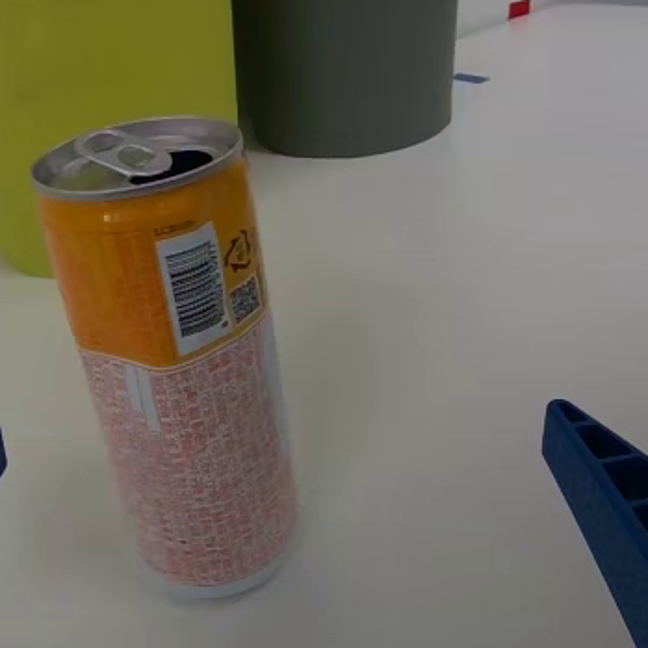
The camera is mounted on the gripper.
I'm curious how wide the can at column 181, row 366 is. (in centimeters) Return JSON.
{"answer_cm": 4.9}
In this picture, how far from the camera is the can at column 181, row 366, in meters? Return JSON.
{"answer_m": 0.175}
